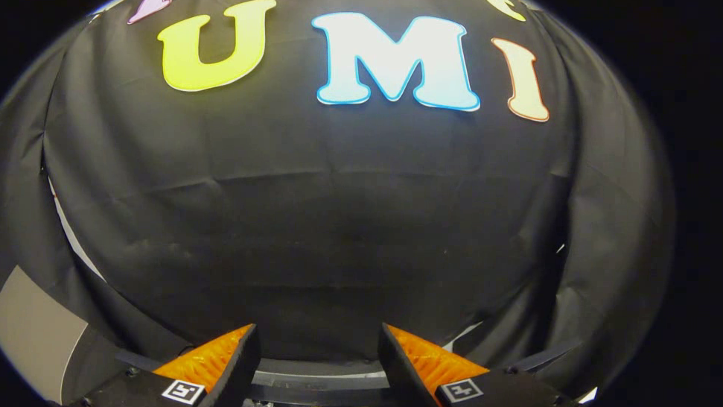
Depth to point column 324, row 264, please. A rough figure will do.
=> Depth: 66 cm.
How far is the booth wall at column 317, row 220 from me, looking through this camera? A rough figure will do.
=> I'd estimate 61 cm.
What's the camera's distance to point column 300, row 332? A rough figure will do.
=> Looks like 75 cm.
